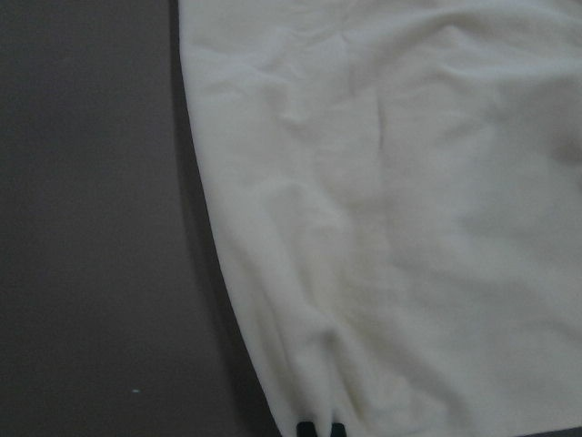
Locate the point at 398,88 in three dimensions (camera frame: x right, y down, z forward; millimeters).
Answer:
(49, -61, 195)

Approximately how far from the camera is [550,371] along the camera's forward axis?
0.599 feet

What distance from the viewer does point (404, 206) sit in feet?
0.606

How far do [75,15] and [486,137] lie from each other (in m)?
0.190

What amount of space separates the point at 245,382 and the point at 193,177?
8.5 cm

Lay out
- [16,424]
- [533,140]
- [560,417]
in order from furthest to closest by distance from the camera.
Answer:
[533,140], [560,417], [16,424]

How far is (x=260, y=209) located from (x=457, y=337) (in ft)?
0.323

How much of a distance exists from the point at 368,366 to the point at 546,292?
3.53 inches

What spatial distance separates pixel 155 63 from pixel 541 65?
7.08 inches

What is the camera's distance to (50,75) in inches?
6.88

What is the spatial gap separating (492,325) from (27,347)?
0.612ft

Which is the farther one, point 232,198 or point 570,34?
point 570,34

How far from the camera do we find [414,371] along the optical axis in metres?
0.169

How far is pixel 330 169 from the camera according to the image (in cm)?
18.5

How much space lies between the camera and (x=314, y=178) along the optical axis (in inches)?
7.22

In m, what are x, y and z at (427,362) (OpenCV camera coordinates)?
(0.055, 0.057, 0.170)

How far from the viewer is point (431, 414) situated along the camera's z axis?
16.7cm

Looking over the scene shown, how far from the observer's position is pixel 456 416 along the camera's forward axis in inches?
6.65

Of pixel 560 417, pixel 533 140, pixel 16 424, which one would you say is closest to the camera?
pixel 16 424

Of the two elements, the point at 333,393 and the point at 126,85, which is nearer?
the point at 333,393

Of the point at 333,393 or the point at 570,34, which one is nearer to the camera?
the point at 333,393

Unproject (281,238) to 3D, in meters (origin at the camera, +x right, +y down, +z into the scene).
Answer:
(-0.004, 0.007, 0.172)

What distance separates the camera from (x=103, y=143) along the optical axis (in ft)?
0.569
